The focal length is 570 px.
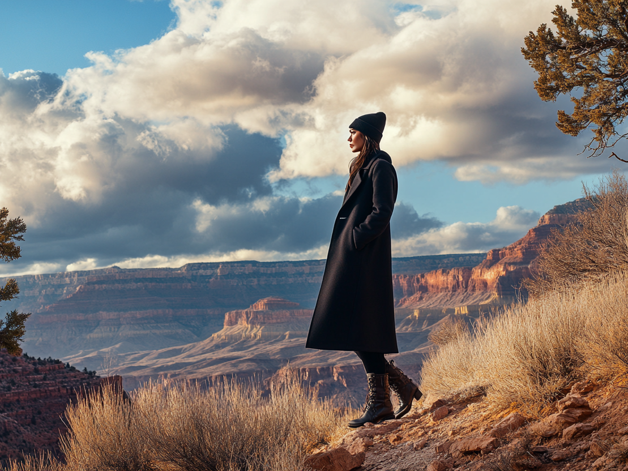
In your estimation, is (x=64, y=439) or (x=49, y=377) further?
(x=49, y=377)

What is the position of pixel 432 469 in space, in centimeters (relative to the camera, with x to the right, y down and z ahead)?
(68, 135, 331)

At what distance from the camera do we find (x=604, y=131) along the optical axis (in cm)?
997

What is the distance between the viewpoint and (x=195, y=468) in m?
4.47

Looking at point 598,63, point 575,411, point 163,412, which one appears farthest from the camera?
point 598,63

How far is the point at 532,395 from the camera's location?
13.0 feet

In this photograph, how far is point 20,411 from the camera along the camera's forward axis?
1342 inches

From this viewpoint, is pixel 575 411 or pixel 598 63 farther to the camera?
pixel 598 63

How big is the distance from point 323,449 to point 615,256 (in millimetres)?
8284

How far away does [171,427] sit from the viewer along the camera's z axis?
4782 mm

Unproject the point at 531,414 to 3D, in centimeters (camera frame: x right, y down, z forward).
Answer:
(144, 119, 384)

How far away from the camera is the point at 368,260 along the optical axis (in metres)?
3.96

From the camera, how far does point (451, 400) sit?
5.10 metres

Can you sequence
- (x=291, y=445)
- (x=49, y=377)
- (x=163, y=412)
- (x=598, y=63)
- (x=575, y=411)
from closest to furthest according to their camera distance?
(x=575, y=411), (x=291, y=445), (x=163, y=412), (x=598, y=63), (x=49, y=377)

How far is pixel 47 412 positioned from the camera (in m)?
34.8

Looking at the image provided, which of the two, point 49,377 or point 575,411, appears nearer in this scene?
point 575,411

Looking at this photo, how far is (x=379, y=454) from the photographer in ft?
13.1

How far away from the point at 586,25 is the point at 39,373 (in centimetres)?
4146

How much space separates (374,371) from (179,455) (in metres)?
1.78

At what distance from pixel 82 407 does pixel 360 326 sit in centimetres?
334

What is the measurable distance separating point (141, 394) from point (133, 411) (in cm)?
34

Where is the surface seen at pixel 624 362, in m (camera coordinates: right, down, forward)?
(2.00, 0.82, 3.76)

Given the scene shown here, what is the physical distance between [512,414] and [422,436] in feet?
2.30
